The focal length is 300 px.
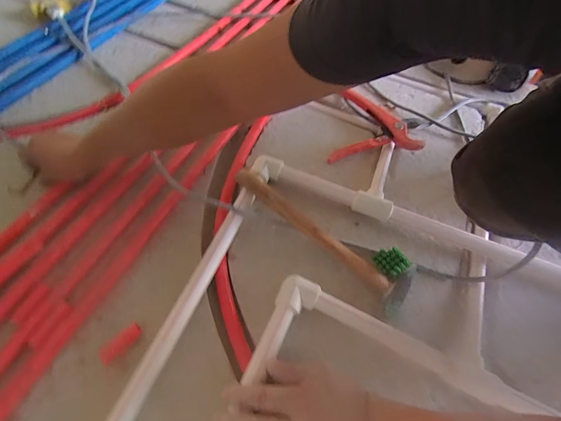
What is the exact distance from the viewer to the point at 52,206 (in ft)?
1.43

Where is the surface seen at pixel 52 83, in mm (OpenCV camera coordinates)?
(-507, -280, 628)

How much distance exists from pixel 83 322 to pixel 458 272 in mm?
540

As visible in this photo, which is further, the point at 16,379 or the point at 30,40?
the point at 30,40

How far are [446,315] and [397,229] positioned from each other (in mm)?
141

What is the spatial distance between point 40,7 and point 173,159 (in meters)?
0.61

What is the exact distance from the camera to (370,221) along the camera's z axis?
1.677 ft

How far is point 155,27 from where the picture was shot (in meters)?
0.76

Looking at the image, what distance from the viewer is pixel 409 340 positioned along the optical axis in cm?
39.8

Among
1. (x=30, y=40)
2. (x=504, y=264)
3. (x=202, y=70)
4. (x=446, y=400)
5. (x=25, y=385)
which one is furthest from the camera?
(x=30, y=40)

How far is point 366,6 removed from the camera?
0.731 feet

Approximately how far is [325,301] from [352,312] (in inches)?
1.51

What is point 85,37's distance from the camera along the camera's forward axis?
66.7 cm

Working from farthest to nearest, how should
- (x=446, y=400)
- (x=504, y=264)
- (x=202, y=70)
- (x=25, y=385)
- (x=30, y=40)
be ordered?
(x=30, y=40), (x=504, y=264), (x=446, y=400), (x=25, y=385), (x=202, y=70)

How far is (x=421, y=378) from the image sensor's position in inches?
16.72

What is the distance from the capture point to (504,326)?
0.46 m

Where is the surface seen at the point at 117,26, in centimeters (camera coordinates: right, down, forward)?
(-42.3, -47.6, 74.1)

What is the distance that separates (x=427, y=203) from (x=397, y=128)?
0.506 feet

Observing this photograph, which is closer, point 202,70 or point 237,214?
point 202,70

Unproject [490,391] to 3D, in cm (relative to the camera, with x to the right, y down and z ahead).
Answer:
(25.0, 21.6, 37.9)

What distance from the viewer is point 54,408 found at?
13.49 inches

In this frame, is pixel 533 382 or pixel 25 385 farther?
pixel 533 382

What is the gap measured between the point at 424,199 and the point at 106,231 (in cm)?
55.5
